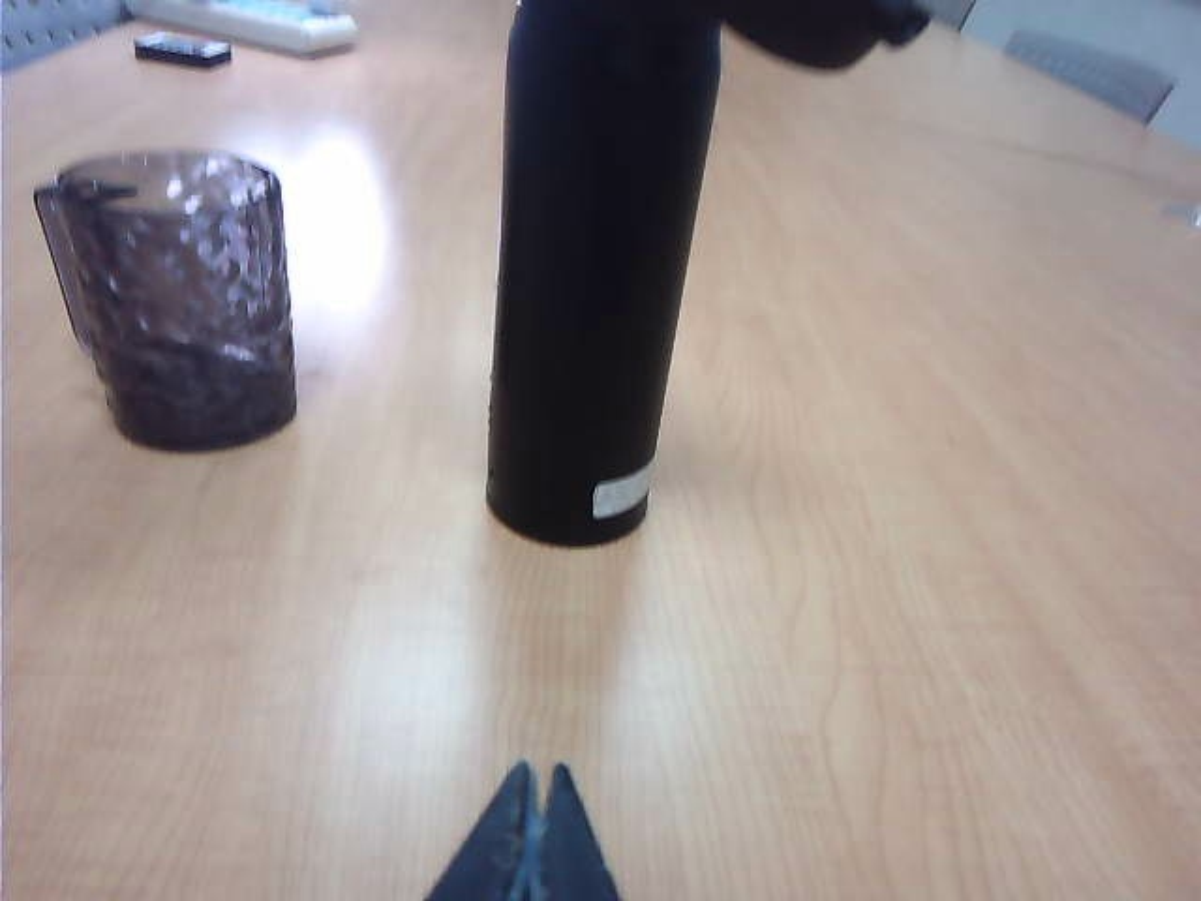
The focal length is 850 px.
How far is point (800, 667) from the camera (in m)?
0.280
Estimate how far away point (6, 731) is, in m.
0.229
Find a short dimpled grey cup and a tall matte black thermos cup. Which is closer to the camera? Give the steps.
Short dimpled grey cup: at (184, 303), depth ≈ 30.6 cm
Tall matte black thermos cup: at (601, 282), depth ≈ 26.0 cm
Compare the depths: 26.0 < 30.6
Closer to the camera: tall matte black thermos cup
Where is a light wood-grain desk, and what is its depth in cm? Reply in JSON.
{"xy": [901, 565], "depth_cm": 32.9}
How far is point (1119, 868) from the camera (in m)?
0.231
